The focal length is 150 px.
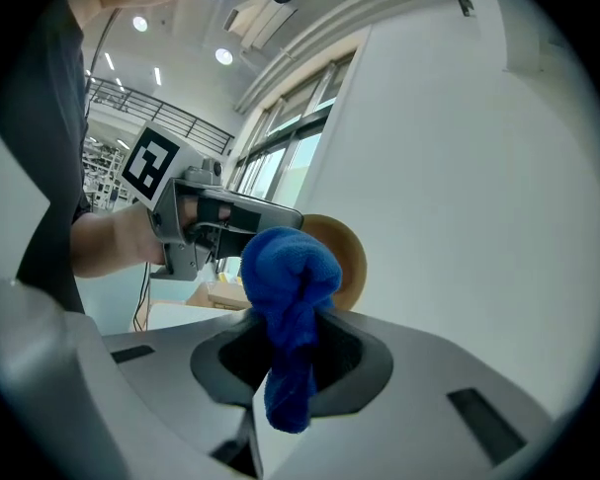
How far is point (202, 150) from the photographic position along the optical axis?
3604mm

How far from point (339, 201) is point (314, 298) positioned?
0.660 m

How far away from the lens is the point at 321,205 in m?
0.759

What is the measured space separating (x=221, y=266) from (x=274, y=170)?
1881 millimetres

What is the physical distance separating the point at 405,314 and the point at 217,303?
912mm

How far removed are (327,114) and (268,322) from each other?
186.5cm

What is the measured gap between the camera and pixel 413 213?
45.2 centimetres

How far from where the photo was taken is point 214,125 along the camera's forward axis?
11.515ft

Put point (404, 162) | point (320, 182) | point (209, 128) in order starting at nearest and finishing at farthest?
1. point (404, 162)
2. point (320, 182)
3. point (209, 128)

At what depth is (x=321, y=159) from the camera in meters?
0.823

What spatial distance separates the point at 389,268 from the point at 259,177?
89.59 inches

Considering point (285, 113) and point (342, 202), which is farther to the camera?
point (285, 113)

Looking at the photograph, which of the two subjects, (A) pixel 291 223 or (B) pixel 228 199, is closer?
(B) pixel 228 199

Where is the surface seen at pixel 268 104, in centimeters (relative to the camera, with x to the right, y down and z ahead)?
(-86.8, -384.6, 325.9)

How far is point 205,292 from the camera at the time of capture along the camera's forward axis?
0.903m

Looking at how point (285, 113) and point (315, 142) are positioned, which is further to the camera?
point (285, 113)

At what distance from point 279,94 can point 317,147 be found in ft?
12.364

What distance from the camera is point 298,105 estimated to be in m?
2.417

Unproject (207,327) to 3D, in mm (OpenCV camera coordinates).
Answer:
(-50, 48, 67)

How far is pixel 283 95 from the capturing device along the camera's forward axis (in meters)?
2.862

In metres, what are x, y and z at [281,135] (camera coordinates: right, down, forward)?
(-0.266, -1.527, 1.900)

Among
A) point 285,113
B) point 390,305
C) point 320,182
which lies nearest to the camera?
point 390,305

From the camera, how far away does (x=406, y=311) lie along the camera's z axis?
1.311ft
